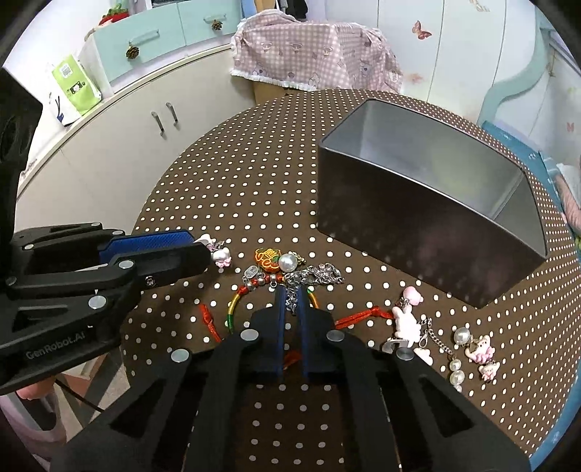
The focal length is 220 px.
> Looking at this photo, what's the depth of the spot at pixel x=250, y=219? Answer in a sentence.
In this image, the depth of the spot at pixel x=250, y=219 is roughly 16.9 cm.
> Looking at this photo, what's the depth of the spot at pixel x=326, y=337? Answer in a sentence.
In this image, the depth of the spot at pixel x=326, y=337 is roughly 7.8 cm.
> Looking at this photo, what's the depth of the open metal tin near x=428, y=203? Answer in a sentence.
In this image, the depth of the open metal tin near x=428, y=203 is roughly 8.7 cm.
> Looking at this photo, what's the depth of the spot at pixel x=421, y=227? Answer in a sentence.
In this image, the depth of the spot at pixel x=421, y=227 is roughly 10.0 cm.
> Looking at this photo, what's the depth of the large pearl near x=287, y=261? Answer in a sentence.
In this image, the depth of the large pearl near x=287, y=261 is roughly 13.3 cm.
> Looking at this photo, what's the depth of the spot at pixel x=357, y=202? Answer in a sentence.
In this image, the depth of the spot at pixel x=357, y=202 is roughly 11.5 cm.
